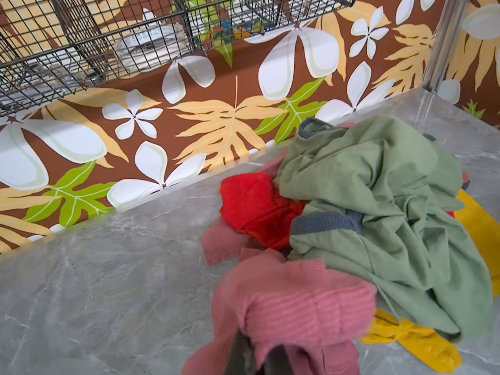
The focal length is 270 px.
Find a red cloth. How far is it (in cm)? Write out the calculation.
Location: (255, 212)
Endpoints: (244, 233), (273, 182)
Size in the image = sqrt((273 - 244)^2 + (233 - 182)^2) = 59 px
True size ≈ 9.5 cm
Distance = focal length * true size / size in the image = 270 * 9.5 / 59 = 43.5 cm
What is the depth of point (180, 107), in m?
0.512
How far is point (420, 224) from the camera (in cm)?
25.2
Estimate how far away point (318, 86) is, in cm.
59.6
